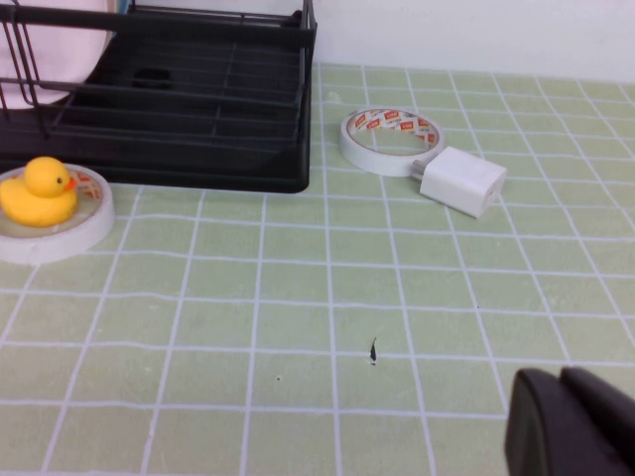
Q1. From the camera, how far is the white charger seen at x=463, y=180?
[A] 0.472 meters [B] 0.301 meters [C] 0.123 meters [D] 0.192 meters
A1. [A]

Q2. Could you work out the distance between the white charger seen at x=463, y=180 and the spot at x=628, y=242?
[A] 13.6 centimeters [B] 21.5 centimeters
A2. [A]

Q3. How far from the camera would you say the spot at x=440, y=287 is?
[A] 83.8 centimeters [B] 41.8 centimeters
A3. [B]

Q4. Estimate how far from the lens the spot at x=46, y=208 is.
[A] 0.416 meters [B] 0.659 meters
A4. [A]

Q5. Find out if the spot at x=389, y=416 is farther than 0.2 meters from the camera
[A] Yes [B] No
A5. [A]

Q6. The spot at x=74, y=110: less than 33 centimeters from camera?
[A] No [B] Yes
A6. [A]

